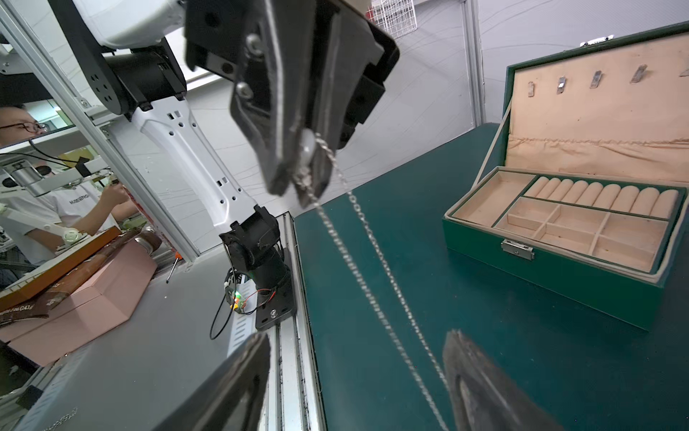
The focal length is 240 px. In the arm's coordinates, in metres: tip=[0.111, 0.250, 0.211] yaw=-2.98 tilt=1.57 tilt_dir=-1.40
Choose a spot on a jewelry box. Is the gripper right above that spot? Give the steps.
Jewelry box: at (559, 276)
Spot straight below the gripper: below the image
Gap right in the image ≈ 0.205 m
Gap up in the image ≈ 0.161 m
Image right, in the arm's axes = (cos(yaw), sin(yaw)) = (cos(-2.98), sin(-2.98)) = (-0.987, -0.161)
Image up, in the arm's axes = (-sin(yaw), cos(yaw)) = (0.161, -0.987)
Move = gap right × image right + gap up × image up = 0.205 × (-0.987, -0.161) + 0.161 × (0.161, -0.987) = (-0.176, -0.192) m
Target = tip + move = (0.111, 0.250) + (-0.176, -0.192) = (-0.065, 0.058) m
Distance to move = √((-0.176)² + (-0.192)²) = 0.260 m
Lined up (within 0.02 m)? 0.260 ≥ 0.02, so no
